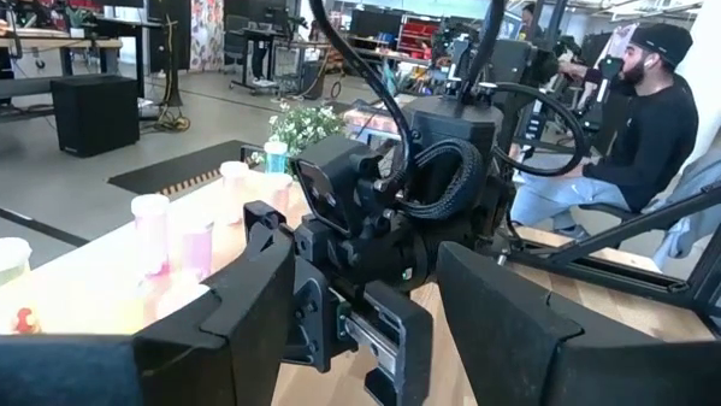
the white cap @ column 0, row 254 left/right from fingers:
Left by 20.0 centimeters
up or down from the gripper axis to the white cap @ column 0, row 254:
Down
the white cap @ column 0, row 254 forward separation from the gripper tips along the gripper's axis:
9.5 centimeters
